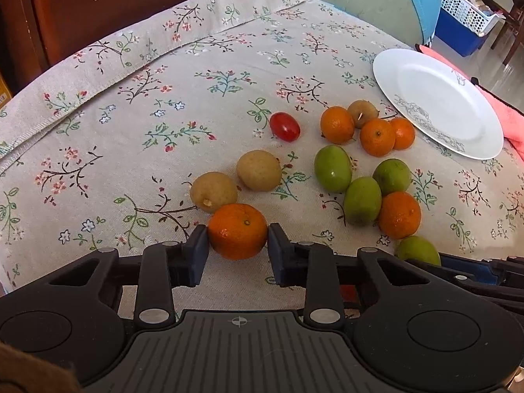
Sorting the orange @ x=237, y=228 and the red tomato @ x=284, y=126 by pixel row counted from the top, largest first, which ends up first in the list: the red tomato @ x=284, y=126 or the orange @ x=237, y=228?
the orange

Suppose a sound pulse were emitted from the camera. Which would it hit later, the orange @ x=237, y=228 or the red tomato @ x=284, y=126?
the red tomato

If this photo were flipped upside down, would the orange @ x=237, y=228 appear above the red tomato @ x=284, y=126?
yes

